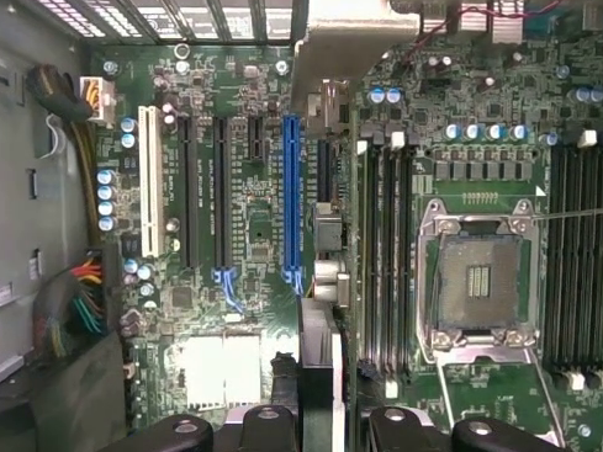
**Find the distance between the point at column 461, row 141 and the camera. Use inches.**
11.5 inches

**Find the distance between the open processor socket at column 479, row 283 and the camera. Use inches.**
11.7 inches

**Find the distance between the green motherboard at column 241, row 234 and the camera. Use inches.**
11.4 inches

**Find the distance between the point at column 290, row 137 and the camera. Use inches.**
11.2 inches

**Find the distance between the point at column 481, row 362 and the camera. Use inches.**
11.9 inches

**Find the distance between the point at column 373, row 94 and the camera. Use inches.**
11.1 inches

